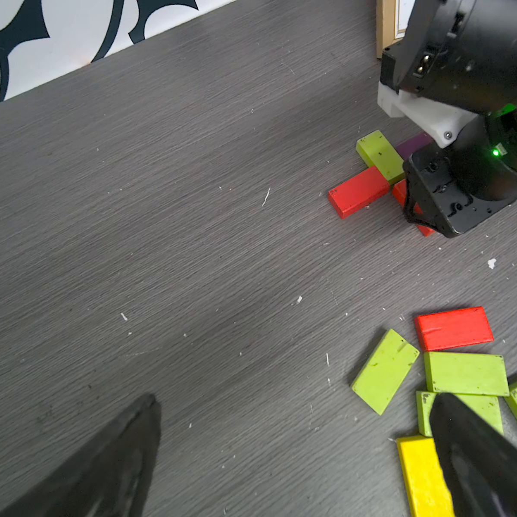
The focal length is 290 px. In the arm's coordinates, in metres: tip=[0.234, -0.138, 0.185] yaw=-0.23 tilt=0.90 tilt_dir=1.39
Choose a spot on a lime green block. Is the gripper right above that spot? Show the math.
Lime green block: at (376, 384)
Where the gripper would land: (305, 398)
Error right in the picture ≈ 0.059 m
Error up in the picture ≈ 0.010 m
Picture right, in the arm's axes = (cos(yaw), sin(yaw)) = (cos(-0.23), sin(-0.23)) = (0.974, -0.228)
Picture up, in the arm's axes = (-sin(yaw), cos(yaw)) = (0.228, 0.974)
Move = error right * picture right + error up * picture up = 0.059 * (0.974, -0.228) + 0.010 * (0.228, 0.974) = (0.060, -0.004) m
New position = tip + move = (0.234, -0.138) + (0.060, -0.004) = (0.294, -0.142) m
Distance to move = sqrt(0.060^2 + (-0.004)^2) = 0.060 m
Lined up (within 0.02 m)? 0.060 >= 0.02, so no
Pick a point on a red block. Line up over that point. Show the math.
Red block: at (453, 329)
Where the gripper would land: (305, 398)
Error right in the picture ≈ 0.130 m
Error up in the picture ≈ 0.051 m
Picture right, in the arm's axes = (cos(yaw), sin(yaw)) = (cos(-0.23), sin(-0.23)) = (0.974, -0.228)
Picture up, in the arm's axes = (-sin(yaw), cos(yaw)) = (0.228, 0.974)
Move = error right * picture right + error up * picture up = 0.130 * (0.974, -0.228) + 0.051 * (0.228, 0.974) = (0.138, 0.020) m
New position = tip + move = (0.234, -0.138) + (0.138, 0.020) = (0.372, -0.118) m
Distance to move = sqrt(0.138^2 + 0.020^2) = 0.139 m
Lined up to begin with (within 0.02 m)? 0.139 >= 0.02, so no
